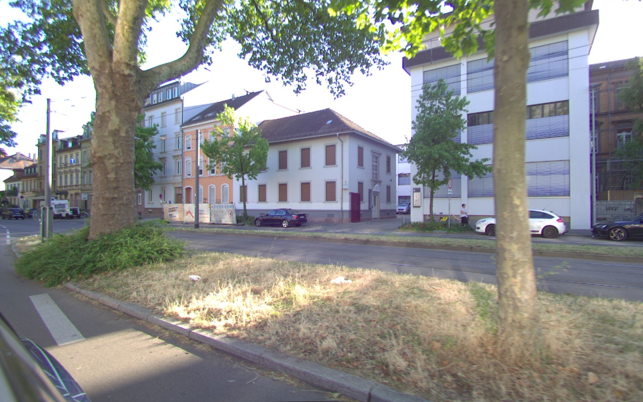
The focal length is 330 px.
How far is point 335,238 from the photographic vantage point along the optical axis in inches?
580

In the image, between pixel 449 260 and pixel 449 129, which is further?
pixel 449 129

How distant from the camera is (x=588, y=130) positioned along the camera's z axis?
20.4 m

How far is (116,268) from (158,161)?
42144mm

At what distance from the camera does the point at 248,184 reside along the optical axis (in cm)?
3633

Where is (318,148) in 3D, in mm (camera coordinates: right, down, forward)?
(175, -4665, 31359)

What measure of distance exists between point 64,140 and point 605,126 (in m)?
86.5

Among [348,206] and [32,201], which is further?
[32,201]

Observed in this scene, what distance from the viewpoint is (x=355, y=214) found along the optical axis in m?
30.2

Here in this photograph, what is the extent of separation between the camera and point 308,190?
31878 mm

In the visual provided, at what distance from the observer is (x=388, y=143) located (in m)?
39.2

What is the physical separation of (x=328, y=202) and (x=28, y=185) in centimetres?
7840

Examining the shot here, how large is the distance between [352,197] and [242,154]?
10.6m

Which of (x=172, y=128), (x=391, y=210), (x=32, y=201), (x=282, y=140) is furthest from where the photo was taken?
(x=32, y=201)

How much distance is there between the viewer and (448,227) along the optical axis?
20.4m

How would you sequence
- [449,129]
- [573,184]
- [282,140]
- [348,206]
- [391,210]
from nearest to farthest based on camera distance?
[449,129]
[573,184]
[348,206]
[282,140]
[391,210]

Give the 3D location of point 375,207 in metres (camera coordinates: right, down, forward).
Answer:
(6.18, 0.80, 35.00)

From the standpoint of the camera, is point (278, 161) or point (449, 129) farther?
point (278, 161)

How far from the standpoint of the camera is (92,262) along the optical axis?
22.3 ft

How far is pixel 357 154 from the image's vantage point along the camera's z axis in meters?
31.0

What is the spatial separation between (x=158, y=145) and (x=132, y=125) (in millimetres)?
41687

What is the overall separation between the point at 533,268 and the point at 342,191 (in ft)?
72.0

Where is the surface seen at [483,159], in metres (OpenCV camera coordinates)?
(10.31, -2.40, 20.66)
